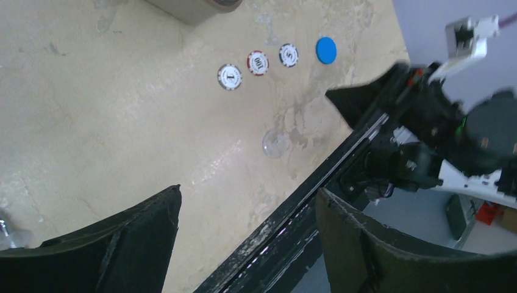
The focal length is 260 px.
Which lies at the greater depth: the blue disc near (325, 46) or the token near (228, 74)?
the blue disc
Ignore everything else; how wide is the token near (228, 74)?
approximately 38 millimetres
